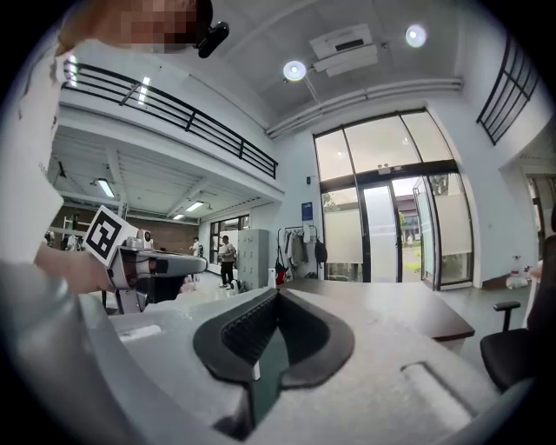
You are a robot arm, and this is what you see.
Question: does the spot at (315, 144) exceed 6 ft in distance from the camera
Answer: Yes

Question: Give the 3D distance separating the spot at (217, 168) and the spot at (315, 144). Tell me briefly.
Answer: approx 9.3 ft

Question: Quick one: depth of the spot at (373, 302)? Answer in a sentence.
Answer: The depth is 2.0 ft.

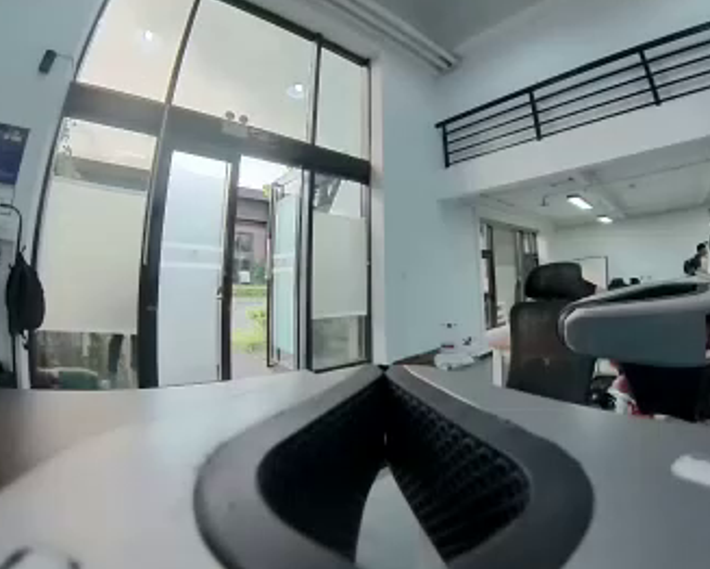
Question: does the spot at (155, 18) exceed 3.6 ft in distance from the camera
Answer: Yes

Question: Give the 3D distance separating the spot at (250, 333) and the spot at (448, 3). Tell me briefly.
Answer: approx 17.4 ft

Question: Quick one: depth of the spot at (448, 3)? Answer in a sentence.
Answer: The depth is 11.7 ft.

